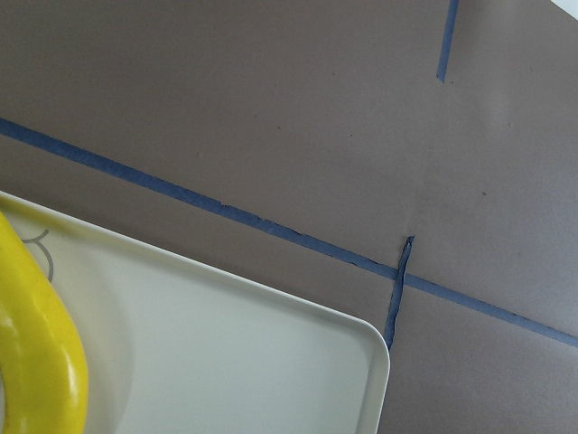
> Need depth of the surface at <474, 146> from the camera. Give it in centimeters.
Estimated at 42.5 cm.
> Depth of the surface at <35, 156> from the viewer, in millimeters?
Looks like 273 mm.
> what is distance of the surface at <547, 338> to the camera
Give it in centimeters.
About 42.2 cm.
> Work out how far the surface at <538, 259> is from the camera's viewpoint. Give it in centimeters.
The surface at <538, 259> sits about 43.5 cm away.
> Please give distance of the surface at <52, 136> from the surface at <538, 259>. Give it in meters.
The distance is about 0.455 m.
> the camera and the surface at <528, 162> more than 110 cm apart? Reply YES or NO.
NO.
